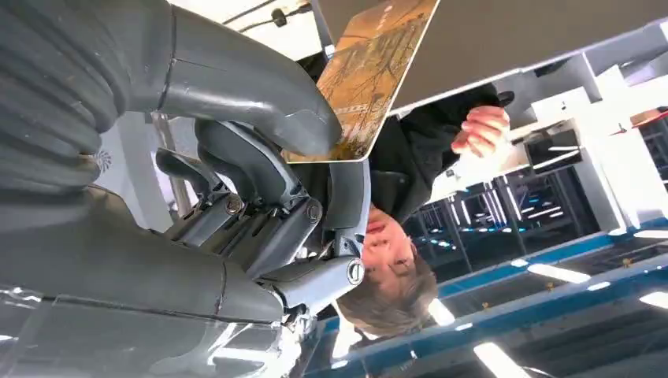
Q1. How far back from the lens is the point at [312, 46]? Answer in a sentence.
A1. The point at [312, 46] sits about 62.4 cm away.

Q2. camera to the point at [242, 21] distance pls
Answer in a sentence.
A2. I'd estimate 48.9 cm.

Q3. The point at [242, 21] and the point at [312, 46]: distance? Answer in a sentence.
A3. They're about 16.5 cm apart.

